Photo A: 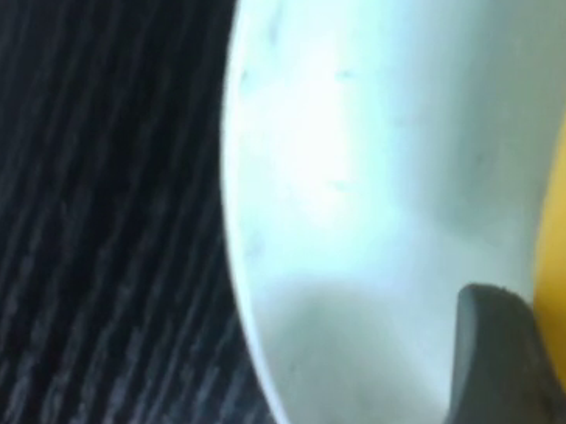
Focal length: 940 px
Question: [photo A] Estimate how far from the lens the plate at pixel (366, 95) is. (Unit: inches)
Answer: 5.0 inches.

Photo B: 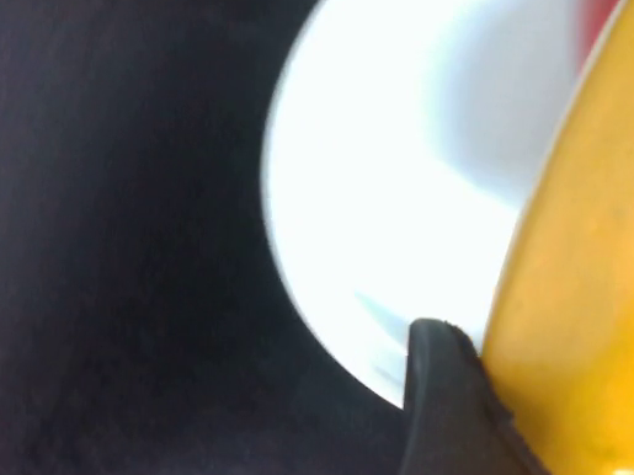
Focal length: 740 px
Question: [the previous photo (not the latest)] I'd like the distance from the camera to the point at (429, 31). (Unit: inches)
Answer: 4.9 inches.

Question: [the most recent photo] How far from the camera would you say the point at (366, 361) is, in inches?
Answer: 10.4 inches.

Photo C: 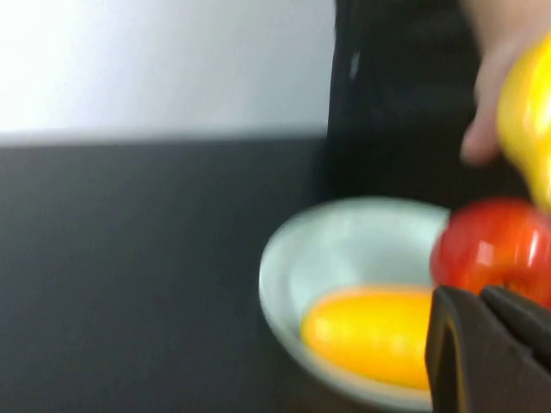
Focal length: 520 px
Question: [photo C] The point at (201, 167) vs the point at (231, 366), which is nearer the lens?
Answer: The point at (231, 366).

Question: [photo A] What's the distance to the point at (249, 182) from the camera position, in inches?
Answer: 4.9 inches.

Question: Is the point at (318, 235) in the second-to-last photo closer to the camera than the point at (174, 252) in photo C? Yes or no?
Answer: Yes.

